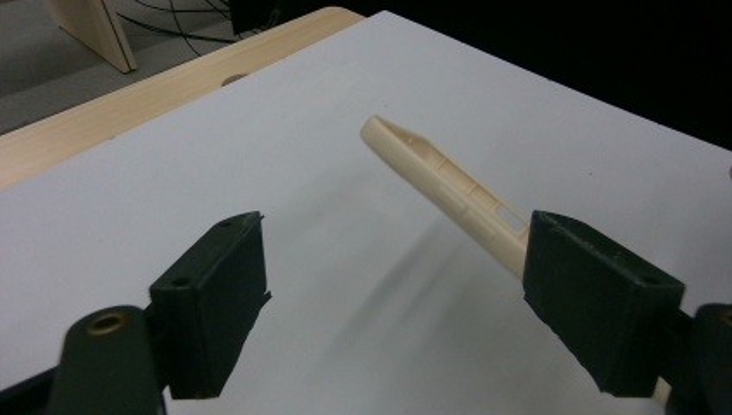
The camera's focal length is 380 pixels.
### depth from camera for the surface at (123, 225)
Answer in cm. No need to be exact. Leave out the unit.
27

### depth from camera for the surface at (180, 30)
Answer in cm. No need to be exact. Leave out the unit.
171

### depth from camera for the surface at (354, 44)
Answer in cm. No need to be exact. Leave out the unit.
46

### depth from camera for the surface at (216, 121)
Answer in cm. No need to be exact. Leave out the unit.
35

### depth from camera for the surface at (423, 203)
Answer in cm. No need to be exact. Leave out the unit.
31

### depth from camera for the surface at (99, 64)
Answer in cm. No need to be exact. Leave out the unit.
151

### Give me the range from the camera to the surface at (606, 358). Answer in cm. No need to be exact. Leave out the unit.
7

